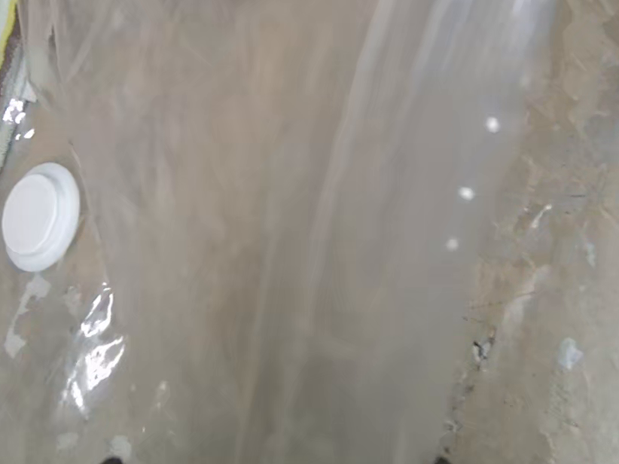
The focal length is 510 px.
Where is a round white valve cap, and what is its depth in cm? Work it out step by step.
Pixel: (40, 211)
Opposite edges: (40, 165), (40, 270)
Apparent span = 270 - 165 = 105 px
Physical span: about 5.4 cm
Depth = focal length * physical span / apparent span = 510 * 5.4 / 105 = 26.2 cm
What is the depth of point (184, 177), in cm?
24.0
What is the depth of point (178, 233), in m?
0.235
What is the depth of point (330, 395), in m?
0.190
